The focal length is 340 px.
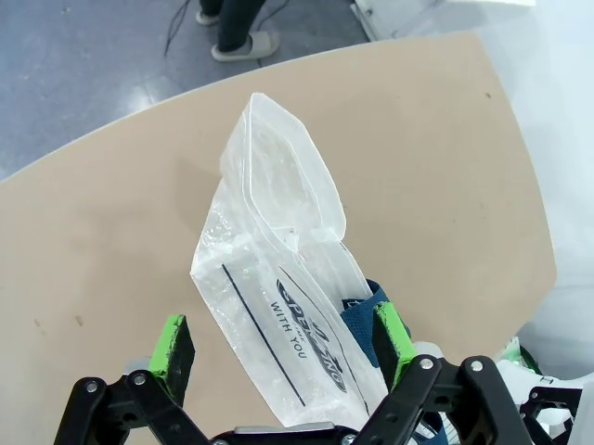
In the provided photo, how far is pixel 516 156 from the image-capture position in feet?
1.838

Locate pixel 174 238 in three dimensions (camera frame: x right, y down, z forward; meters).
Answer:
(-0.134, 0.013, 0.354)

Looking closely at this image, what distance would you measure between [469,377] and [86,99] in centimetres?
145.8

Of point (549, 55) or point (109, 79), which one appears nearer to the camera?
point (549, 55)

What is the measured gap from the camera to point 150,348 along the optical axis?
0.339 meters

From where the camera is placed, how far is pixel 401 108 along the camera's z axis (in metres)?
0.460

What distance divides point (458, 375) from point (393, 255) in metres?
0.359

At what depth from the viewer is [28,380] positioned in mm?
283

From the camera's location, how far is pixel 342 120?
0.426 m

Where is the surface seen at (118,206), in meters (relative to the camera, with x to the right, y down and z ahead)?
(-0.196, -0.023, 0.335)

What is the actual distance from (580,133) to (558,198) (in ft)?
0.909

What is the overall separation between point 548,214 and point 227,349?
50.50 inches

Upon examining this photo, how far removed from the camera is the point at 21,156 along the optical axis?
0.997m

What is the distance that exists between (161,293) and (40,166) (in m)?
0.208

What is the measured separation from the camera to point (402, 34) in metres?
1.368

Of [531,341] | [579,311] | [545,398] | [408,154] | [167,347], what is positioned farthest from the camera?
[531,341]

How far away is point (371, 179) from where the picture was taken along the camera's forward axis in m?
0.436

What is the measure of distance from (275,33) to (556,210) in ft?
4.649

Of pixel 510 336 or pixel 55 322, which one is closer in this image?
pixel 55 322

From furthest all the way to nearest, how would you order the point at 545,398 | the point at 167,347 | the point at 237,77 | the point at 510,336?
1. the point at 510,336
2. the point at 237,77
3. the point at 545,398
4. the point at 167,347

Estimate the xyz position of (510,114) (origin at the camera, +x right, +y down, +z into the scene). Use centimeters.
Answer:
(43.4, -23.0, 56.2)

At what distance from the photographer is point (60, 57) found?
1.050 m

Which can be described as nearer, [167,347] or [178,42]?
[167,347]
